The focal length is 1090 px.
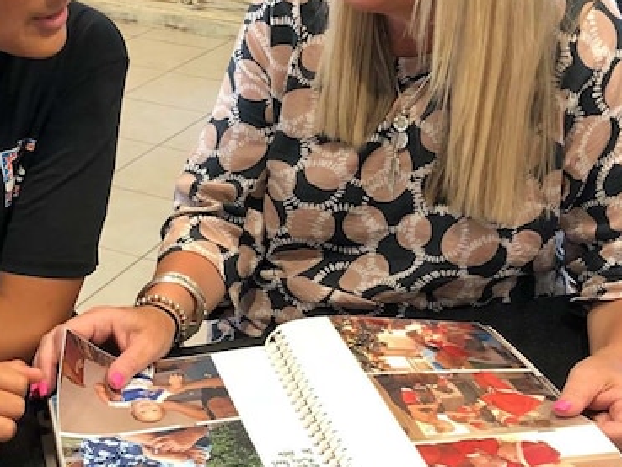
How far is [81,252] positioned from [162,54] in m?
3.43

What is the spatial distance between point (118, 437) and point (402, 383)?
0.73 feet

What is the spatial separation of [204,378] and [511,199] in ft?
1.32

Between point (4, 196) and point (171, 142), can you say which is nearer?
point (4, 196)

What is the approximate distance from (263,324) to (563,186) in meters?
0.35

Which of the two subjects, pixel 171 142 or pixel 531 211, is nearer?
pixel 531 211

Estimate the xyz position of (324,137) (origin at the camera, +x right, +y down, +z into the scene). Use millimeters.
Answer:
(14, -102, 1151)

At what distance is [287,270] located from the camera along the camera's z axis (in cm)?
120

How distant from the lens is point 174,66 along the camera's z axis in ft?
13.9

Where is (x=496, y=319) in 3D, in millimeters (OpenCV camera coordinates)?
(171, 79, 1036)

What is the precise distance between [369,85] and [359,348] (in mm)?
340

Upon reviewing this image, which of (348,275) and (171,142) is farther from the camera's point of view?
(171,142)

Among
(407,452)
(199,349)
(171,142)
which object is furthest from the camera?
(171,142)

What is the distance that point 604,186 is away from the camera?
3.69 ft

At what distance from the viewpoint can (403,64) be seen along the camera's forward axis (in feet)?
3.75

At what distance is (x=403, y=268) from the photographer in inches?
45.8

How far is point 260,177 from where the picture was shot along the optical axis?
118 cm

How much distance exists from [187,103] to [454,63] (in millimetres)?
2811

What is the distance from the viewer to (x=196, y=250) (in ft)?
3.68

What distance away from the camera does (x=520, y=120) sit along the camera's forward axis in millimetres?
1092

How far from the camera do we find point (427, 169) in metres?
1.15

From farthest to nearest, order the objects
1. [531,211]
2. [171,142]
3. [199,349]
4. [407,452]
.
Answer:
[171,142]
[531,211]
[199,349]
[407,452]

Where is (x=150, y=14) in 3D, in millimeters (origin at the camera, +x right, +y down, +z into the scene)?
(-714, -978, 4776)
